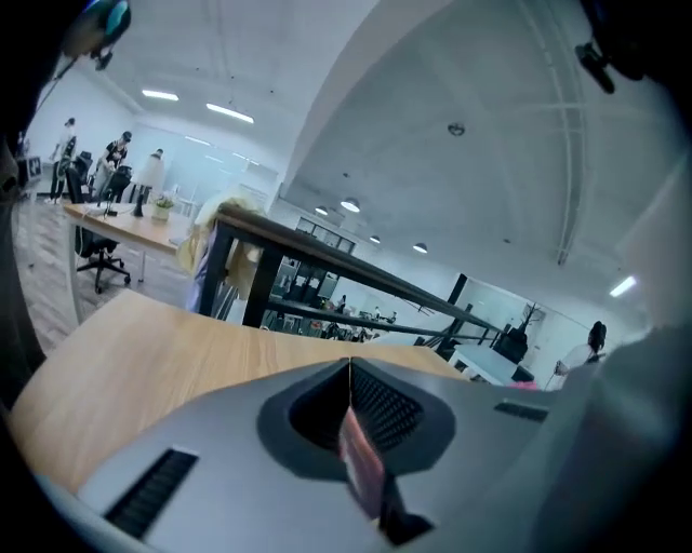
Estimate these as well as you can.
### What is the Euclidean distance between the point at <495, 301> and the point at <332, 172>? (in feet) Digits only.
20.5

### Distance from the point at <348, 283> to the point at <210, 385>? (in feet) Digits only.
23.2

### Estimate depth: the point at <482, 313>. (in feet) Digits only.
14.0

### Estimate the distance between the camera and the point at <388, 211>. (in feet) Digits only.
17.7

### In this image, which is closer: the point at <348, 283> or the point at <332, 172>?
point at <332, 172>

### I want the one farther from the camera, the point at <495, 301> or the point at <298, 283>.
point at <298, 283>

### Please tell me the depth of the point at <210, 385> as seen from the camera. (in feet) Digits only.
0.6

